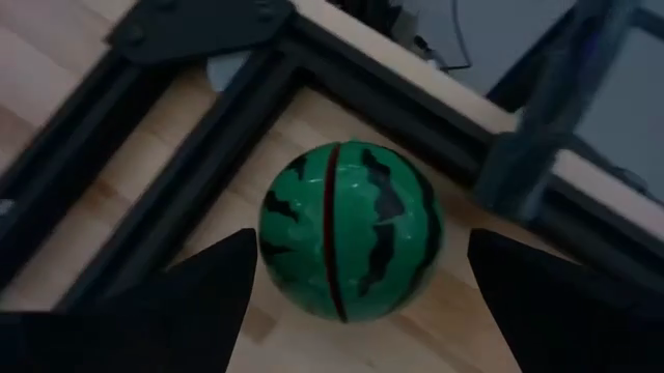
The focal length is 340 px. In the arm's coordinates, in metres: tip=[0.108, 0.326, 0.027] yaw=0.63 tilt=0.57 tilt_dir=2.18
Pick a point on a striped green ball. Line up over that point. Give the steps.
Striped green ball: at (352, 230)
Spot straight below the gripper: (365, 247)
Error right in the image: about -0.005 m
Error up in the image: about 0.005 m
Image right, in the arm's axes = (cos(yaw), sin(yaw)) = (cos(0.63), sin(0.63)) = (0.808, 0.589)
Image up, in the arm's axes = (-sin(yaw), cos(yaw)) = (-0.589, 0.808)
Move = error right * image right + error up * image up = -0.005 * (0.808, 0.589) + 0.005 * (-0.589, 0.808) = (-0.007, 0.001) m
Goal = tip + move = (0.108, 0.326) + (-0.007, 0.001) = (0.101, 0.327) m
Distance to move = sqrt((-0.007)^2 + 0.001^2) = 0.007 m
Lined up before the move (within 0.02 m)? 0.007 < 0.02, so yes
